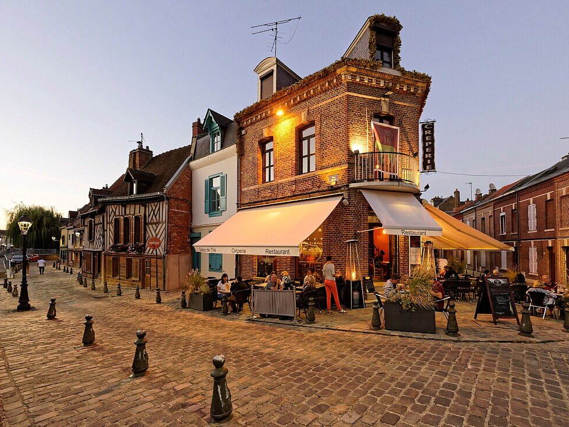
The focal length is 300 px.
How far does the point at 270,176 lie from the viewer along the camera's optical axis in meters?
13.2

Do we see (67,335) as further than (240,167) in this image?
No

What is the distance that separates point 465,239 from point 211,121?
44.6 feet

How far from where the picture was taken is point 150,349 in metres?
6.34

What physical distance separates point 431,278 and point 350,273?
350cm

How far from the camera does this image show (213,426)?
3.54 meters

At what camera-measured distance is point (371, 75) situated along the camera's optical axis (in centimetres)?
1026

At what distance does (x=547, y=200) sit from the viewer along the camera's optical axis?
56.2 ft

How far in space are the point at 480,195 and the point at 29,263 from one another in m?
56.5

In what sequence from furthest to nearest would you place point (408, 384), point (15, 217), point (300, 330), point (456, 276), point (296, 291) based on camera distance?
point (15, 217), point (456, 276), point (296, 291), point (300, 330), point (408, 384)

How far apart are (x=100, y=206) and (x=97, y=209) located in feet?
1.61

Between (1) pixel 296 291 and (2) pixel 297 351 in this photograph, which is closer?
(2) pixel 297 351

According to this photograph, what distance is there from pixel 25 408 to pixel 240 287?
19.8 ft

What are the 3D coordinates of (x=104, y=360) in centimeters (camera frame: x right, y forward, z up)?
(-347, 589, -284)

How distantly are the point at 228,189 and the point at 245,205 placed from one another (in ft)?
6.15

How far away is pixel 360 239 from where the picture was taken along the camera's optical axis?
9976mm

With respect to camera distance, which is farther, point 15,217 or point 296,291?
point 15,217

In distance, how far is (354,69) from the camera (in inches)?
394

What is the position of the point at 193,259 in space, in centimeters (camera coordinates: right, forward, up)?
(-518, 1723, -264)

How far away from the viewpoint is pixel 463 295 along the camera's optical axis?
1144 cm

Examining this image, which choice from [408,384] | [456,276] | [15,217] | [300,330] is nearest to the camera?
[408,384]

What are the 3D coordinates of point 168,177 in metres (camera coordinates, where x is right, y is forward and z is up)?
(-6.95, 18.07, 2.19)

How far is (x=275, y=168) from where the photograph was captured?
12.7m
